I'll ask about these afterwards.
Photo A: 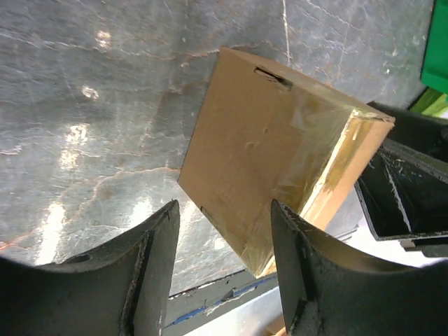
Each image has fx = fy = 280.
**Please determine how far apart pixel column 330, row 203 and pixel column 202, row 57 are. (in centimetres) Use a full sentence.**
The estimated distance from pixel column 202, row 57 to pixel column 330, row 203 is 12.0 cm.

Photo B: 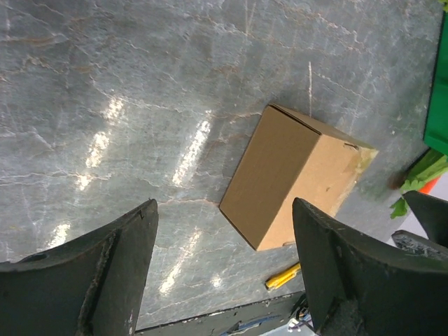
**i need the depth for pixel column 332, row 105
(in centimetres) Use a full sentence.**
From the lens, pixel column 332, row 105 is about 28.6 cm away.

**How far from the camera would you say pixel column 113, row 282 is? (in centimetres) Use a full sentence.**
Pixel column 113, row 282 has a depth from the camera of 8.9 cm.

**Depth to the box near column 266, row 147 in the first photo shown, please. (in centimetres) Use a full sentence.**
Measured from the camera, the box near column 266, row 147 in the first photo shown is 15.3 cm away.

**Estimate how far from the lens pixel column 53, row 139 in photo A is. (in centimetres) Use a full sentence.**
The distance between the lens and pixel column 53, row 139 in photo A is 14.6 cm.

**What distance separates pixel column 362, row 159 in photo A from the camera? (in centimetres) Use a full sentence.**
Pixel column 362, row 159 in photo A lies at roughly 15.4 cm from the camera.

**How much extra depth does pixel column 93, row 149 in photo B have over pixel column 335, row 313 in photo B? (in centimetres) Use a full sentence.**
Taking pixel column 335, row 313 in photo B as the reference, pixel column 93, row 149 in photo B is farther away by 8.1 cm.

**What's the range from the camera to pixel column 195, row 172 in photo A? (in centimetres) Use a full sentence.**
The distance between the lens and pixel column 195, row 172 in photo A is 20.6 cm.

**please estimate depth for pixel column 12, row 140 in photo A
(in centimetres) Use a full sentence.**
The distance between the lens and pixel column 12, row 140 in photo A is 13.4 cm.

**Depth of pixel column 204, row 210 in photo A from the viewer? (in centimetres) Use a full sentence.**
The camera's distance to pixel column 204, row 210 in photo A comes out to 20.0 cm.

